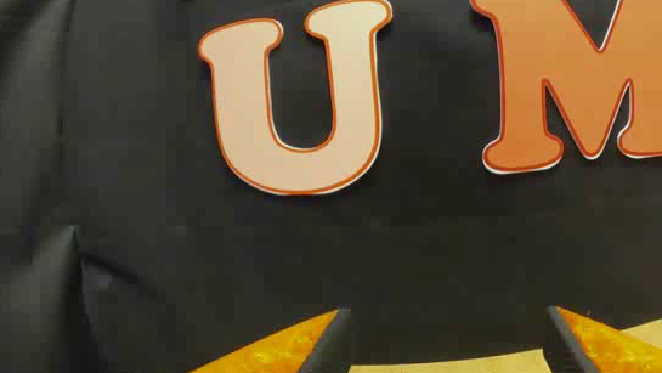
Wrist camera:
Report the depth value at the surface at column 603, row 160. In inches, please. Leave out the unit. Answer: 19.1
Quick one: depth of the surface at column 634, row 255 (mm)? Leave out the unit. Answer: 487
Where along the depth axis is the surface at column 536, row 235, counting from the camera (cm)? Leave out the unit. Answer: 52.9
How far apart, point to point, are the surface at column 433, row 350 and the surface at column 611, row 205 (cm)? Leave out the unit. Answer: 40.7
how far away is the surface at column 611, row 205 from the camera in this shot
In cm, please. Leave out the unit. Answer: 48.9
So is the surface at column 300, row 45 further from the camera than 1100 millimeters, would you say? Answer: Nope.
